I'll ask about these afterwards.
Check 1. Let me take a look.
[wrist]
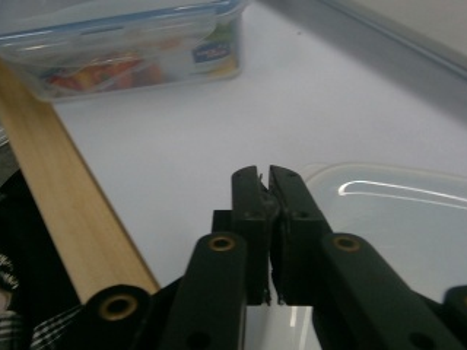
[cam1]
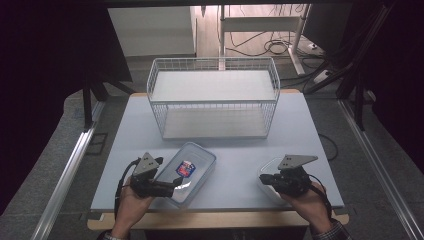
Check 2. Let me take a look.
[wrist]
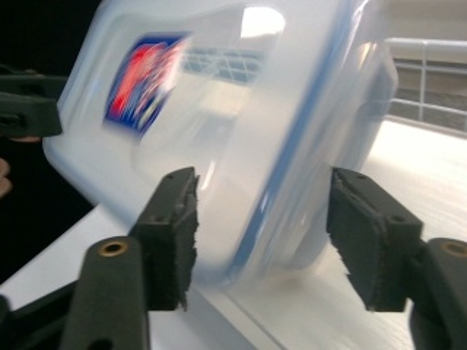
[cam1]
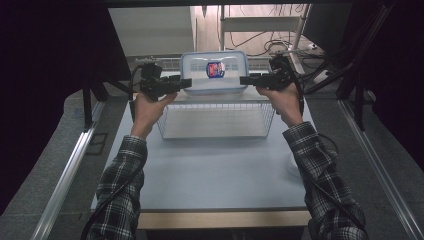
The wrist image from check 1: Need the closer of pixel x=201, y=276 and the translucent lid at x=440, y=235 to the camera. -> Pixel x=201, y=276.
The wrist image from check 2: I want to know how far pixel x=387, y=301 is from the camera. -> 7.1cm.
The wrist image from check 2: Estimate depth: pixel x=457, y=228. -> 34.0cm.
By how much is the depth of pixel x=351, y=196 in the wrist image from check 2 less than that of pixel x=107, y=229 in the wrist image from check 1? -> 12.5cm.
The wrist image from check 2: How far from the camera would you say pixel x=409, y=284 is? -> 6.7cm.
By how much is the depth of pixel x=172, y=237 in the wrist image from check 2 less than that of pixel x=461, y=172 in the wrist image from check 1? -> 12.9cm.
